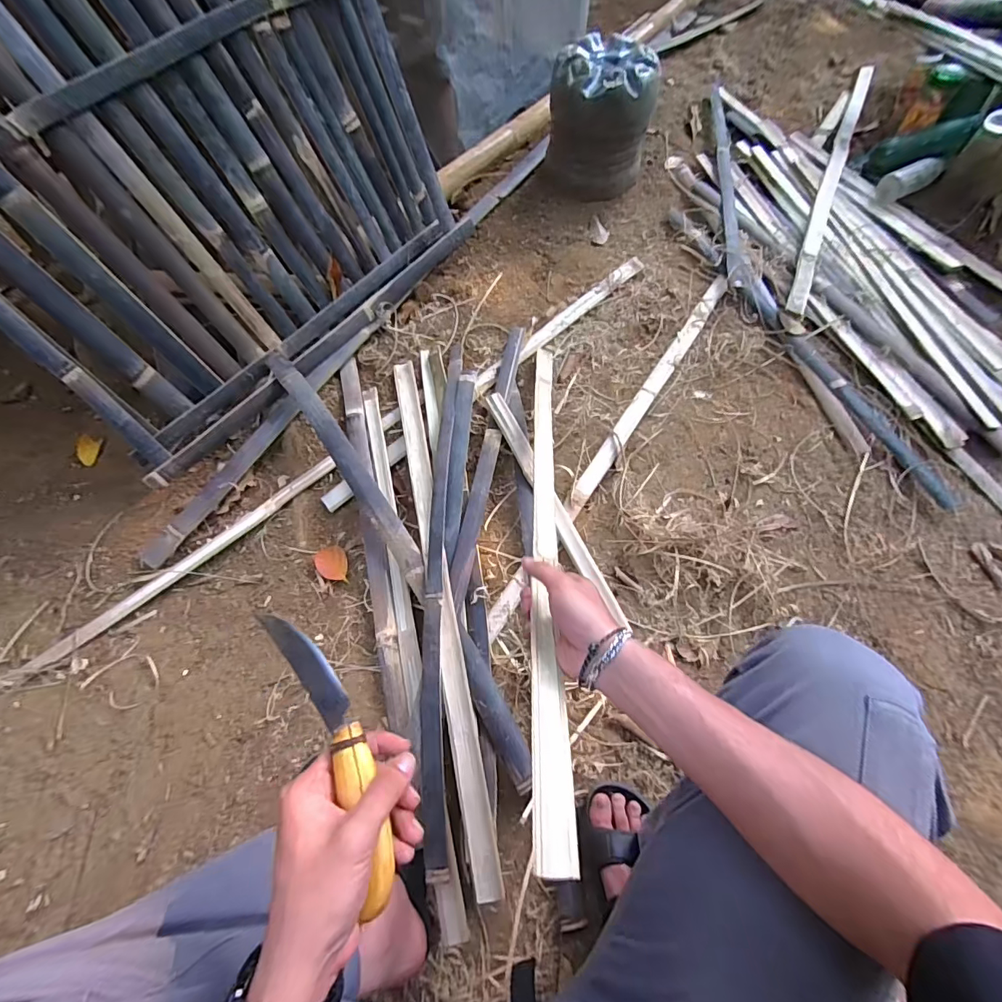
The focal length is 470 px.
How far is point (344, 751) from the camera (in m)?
0.30
